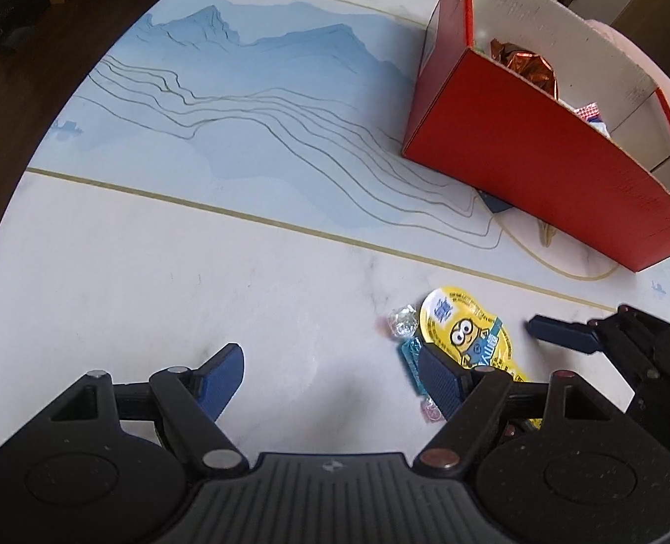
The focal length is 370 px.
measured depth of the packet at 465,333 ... 21.3 centimetres
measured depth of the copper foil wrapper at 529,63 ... 28.2 centimetres
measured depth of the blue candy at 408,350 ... 21.2 centimetres
